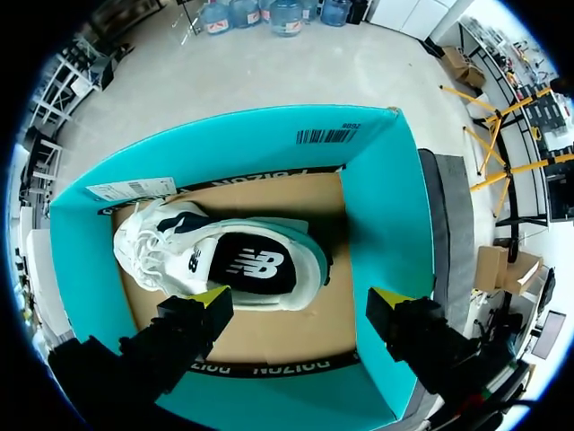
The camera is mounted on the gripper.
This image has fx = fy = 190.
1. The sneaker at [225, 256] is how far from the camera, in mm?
Relative to the camera, the sneaker at [225, 256] sits at a depth of 189mm.
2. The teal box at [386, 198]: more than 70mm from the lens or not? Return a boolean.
true
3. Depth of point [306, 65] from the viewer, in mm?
From the viewpoint of this photo, point [306, 65] is 256mm away.
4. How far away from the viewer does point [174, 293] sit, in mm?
Point [174, 293] lies at roughly 121mm from the camera.
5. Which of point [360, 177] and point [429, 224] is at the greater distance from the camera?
Comparing how far point [360, 177] and point [429, 224] are from the camera, the farther is point [360, 177].
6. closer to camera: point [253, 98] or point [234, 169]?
Checking point [253, 98] against point [234, 169], the one with less depth is point [234, 169].
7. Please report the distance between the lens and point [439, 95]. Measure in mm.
The distance from the camera to point [439, 95] comes out to 277mm.
